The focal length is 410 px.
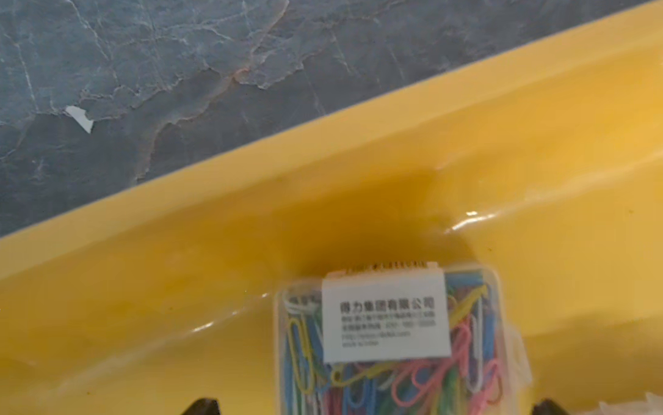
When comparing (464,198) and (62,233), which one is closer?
(62,233)

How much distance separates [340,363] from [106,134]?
4.83 inches

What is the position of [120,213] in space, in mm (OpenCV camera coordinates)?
(-40, 1, 85)

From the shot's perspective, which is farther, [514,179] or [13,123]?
[13,123]

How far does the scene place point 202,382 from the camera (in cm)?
14.1

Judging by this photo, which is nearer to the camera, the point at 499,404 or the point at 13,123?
the point at 499,404

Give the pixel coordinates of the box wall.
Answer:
[238,217]

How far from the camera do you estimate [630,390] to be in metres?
0.124

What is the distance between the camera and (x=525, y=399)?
0.129m

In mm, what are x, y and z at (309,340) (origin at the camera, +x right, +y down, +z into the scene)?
(-6, 35, 122)

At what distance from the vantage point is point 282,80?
16.0cm

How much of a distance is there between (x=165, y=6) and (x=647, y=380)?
0.712ft

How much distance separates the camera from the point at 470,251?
13.3 centimetres

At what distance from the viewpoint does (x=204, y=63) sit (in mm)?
166

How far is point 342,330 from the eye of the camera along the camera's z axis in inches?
4.70

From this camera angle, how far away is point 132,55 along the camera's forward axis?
171 millimetres

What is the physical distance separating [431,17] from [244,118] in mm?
82

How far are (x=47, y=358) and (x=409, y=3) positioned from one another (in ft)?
0.543
